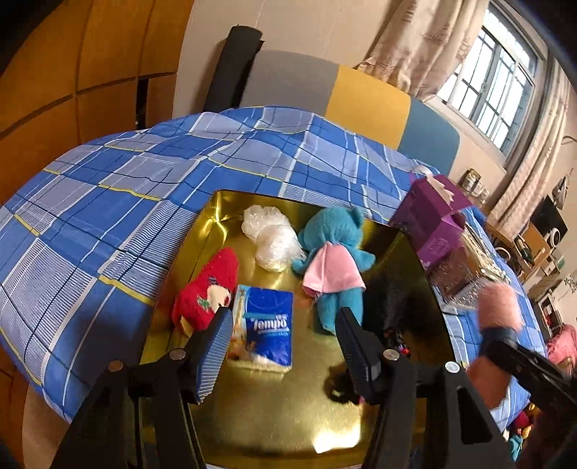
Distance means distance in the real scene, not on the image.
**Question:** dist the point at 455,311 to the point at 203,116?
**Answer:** About 81.1 centimetres

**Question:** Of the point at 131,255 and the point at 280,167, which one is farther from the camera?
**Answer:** The point at 280,167

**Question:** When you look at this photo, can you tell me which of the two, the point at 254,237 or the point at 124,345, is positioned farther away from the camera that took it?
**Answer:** The point at 254,237

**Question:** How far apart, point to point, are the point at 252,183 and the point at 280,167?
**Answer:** About 11.0 centimetres

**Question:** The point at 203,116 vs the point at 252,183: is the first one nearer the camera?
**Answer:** No

